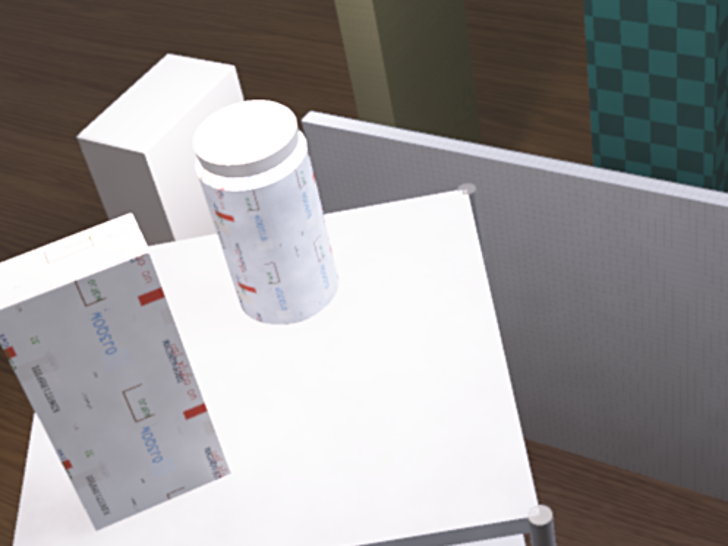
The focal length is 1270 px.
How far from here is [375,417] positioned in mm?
802

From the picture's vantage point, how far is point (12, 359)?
673 mm

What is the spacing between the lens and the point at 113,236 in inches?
26.89

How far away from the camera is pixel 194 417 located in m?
0.747

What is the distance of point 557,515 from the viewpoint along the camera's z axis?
1.449 metres

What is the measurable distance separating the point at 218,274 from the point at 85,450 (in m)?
0.236

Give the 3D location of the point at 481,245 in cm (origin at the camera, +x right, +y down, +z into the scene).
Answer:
(9.2, -2.2, 99.2)

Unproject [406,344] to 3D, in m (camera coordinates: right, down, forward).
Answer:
(0.028, 0.048, 0.847)

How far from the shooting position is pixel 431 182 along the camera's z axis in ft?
4.896

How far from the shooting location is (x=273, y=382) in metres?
0.842

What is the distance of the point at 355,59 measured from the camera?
244.3cm

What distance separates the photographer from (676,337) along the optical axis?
1451 mm

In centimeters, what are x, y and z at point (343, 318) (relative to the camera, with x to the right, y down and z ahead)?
(-1.4, 3.1, 87.7)
